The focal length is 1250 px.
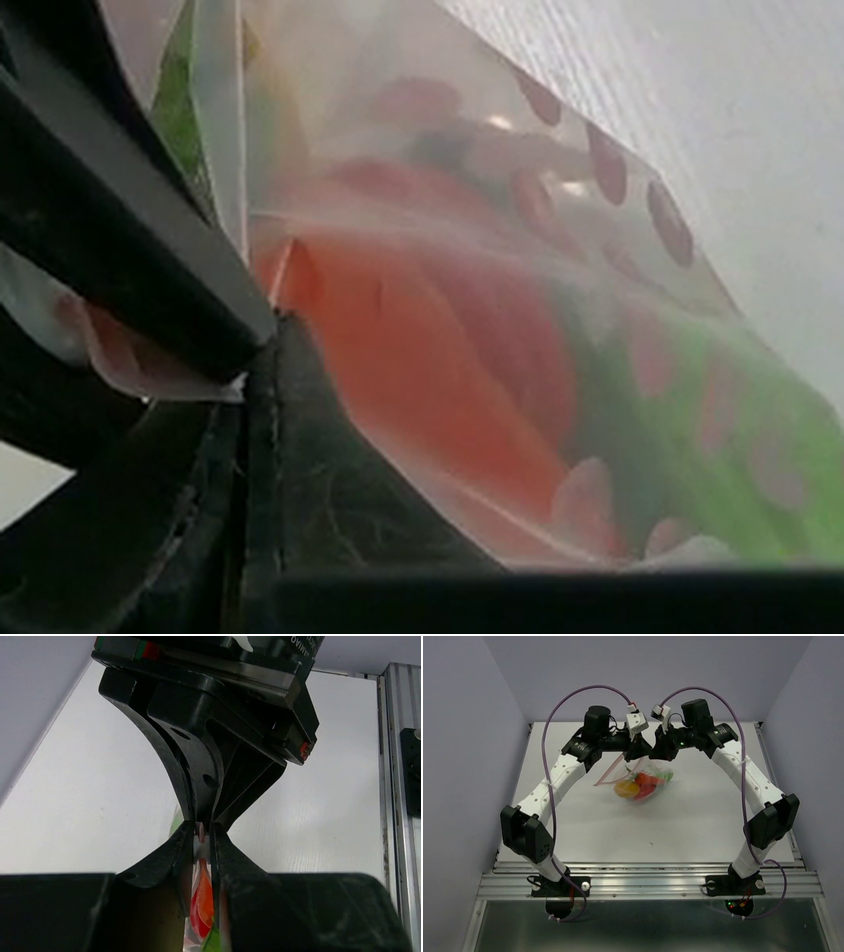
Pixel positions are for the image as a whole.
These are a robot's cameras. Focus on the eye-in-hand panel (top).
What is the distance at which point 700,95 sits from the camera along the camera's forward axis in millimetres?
410

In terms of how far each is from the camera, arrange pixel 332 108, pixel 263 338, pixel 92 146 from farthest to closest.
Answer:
pixel 332 108, pixel 263 338, pixel 92 146

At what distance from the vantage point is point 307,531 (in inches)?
3.33

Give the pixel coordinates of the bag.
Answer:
[553,301]

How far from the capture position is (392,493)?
0.093 m

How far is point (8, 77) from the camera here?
0.093 meters

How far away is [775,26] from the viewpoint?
1.335 ft

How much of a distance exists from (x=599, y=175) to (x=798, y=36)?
0.255ft

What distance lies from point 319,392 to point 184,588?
4.1 centimetres

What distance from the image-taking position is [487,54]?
0.417 meters

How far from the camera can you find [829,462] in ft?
1.294

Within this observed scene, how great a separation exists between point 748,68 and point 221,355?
0.325 metres

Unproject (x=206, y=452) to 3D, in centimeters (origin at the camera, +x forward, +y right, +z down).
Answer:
(10.0, -1.7, 1.1)

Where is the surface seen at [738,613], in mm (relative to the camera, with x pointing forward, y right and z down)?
(35, 8, 8)

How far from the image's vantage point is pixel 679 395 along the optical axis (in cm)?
38.6

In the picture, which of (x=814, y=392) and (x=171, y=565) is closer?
(x=171, y=565)

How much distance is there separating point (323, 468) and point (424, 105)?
1.047 feet

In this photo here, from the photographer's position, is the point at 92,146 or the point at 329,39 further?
the point at 329,39
